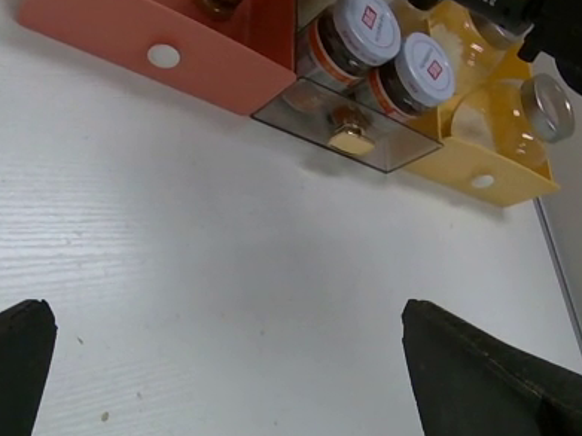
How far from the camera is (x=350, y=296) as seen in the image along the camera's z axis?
0.48 metres

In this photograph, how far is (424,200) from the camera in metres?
0.59

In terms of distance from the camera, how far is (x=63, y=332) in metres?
0.33

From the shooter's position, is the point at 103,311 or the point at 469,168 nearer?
the point at 103,311

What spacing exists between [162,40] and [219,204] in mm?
120

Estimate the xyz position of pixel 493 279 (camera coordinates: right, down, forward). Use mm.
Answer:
(210, 64, 620)

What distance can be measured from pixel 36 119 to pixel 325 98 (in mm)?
210

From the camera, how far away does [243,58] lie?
1.332 feet

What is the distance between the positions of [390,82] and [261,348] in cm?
23.3

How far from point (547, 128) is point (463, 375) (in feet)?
1.71

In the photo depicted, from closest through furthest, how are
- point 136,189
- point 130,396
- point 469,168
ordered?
point 130,396
point 136,189
point 469,168

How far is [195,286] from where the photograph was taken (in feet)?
1.29

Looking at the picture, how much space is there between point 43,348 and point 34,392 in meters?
0.01

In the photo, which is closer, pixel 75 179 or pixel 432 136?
pixel 75 179

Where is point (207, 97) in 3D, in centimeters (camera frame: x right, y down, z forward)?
(-6.4, -9.2, 44.7)

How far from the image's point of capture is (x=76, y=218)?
1.164ft

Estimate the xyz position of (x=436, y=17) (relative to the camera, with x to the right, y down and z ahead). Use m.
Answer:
(0.134, -0.185, 0.556)

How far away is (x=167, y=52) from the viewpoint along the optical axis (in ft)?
1.29

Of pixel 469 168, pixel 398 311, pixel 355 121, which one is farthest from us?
pixel 469 168

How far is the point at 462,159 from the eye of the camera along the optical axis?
1.847ft

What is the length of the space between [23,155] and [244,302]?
177 millimetres

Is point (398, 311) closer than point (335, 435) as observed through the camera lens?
No

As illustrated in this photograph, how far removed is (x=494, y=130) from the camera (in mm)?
640
